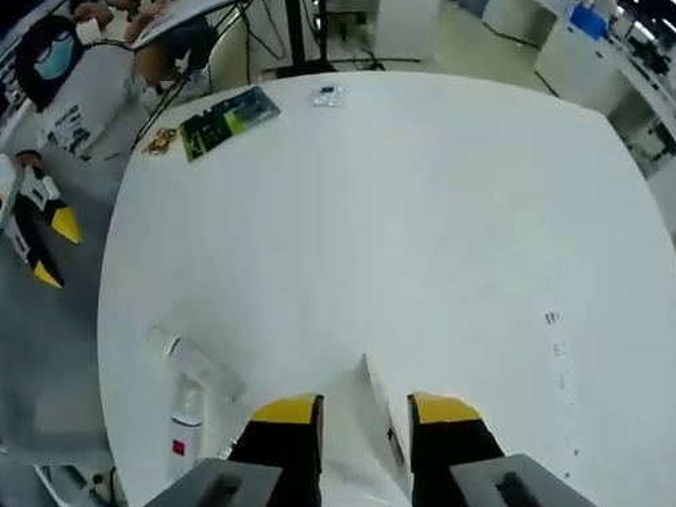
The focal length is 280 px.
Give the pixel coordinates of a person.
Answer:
(84, 78)

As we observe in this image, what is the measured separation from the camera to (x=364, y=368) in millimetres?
254

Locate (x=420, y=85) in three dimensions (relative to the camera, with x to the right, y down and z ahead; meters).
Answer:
(0.139, -0.307, 0.427)

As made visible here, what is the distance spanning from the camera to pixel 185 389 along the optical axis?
0.230 meters

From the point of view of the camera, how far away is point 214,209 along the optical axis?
12.95 inches

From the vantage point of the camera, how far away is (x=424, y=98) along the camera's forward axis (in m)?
0.410

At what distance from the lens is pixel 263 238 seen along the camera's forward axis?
12.23 inches

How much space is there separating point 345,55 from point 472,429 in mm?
2137

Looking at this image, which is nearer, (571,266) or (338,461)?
(338,461)

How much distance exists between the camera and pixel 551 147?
37.8 cm

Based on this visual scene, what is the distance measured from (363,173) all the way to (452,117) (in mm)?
199

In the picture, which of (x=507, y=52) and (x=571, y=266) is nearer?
(x=571, y=266)

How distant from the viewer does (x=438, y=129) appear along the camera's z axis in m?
0.378

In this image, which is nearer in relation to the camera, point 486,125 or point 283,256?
point 283,256

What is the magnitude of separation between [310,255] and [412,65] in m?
1.972

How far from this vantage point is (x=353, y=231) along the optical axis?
31.1 cm

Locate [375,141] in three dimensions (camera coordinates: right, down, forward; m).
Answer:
(0.049, -0.156, 0.365)

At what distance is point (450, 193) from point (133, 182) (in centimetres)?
48.0

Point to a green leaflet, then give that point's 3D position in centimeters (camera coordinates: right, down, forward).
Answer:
(230, 116), at (-17.8, -22.4, 39.6)
